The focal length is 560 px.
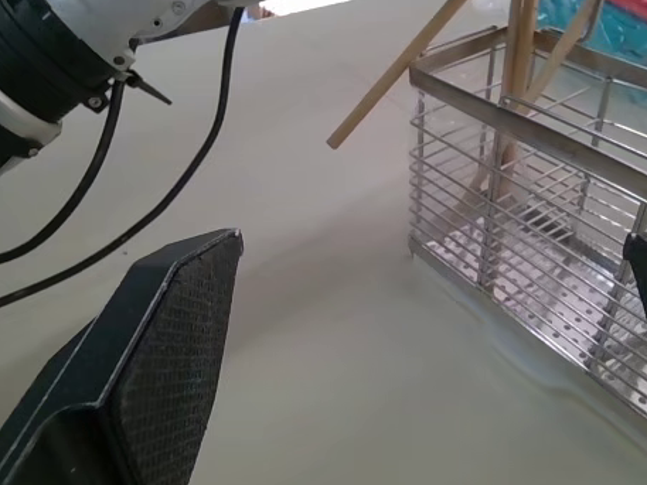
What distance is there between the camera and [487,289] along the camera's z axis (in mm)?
339

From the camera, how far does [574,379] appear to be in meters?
0.297

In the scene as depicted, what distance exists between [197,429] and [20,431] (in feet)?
0.091

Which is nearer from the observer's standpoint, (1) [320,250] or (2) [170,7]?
(2) [170,7]

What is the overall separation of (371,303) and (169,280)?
28.3 centimetres

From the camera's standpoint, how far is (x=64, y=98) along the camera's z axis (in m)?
0.250

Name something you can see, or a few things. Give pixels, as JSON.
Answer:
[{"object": "basket", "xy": [567, 197]}]

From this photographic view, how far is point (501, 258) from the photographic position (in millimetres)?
318

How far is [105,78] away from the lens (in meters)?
0.254

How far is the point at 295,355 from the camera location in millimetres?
325

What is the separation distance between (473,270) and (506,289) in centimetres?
2.2

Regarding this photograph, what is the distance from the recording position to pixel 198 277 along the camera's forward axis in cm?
8.3

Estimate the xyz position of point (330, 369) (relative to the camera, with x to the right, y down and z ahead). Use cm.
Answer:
(0.4, 7.1, 31.7)

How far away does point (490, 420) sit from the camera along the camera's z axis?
0.934 feet

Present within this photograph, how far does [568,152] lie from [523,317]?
0.449ft

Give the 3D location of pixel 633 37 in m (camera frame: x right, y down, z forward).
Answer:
(0.296, -0.196, 0.503)

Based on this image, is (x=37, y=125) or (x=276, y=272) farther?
(x=276, y=272)

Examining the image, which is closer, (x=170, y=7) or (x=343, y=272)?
(x=170, y=7)
